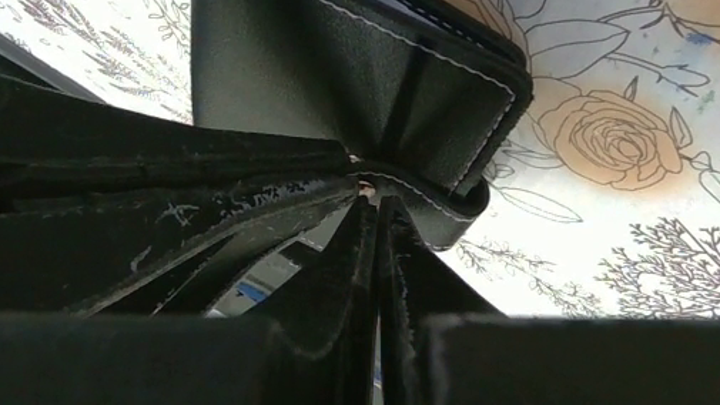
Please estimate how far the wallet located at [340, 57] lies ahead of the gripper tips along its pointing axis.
0.4 inches

